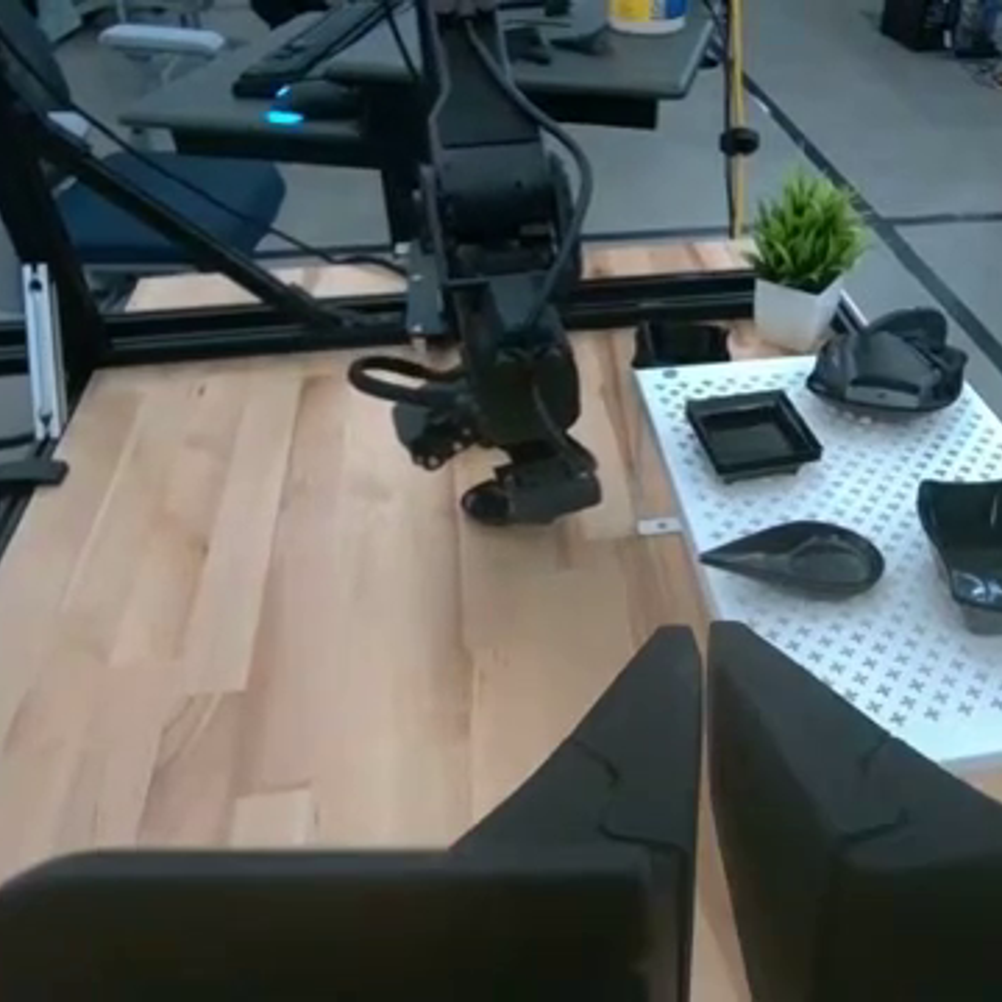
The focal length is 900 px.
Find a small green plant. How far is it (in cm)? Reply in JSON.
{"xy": [808, 226], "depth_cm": 81.1}
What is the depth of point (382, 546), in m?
0.669
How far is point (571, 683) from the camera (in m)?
0.577
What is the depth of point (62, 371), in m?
0.775
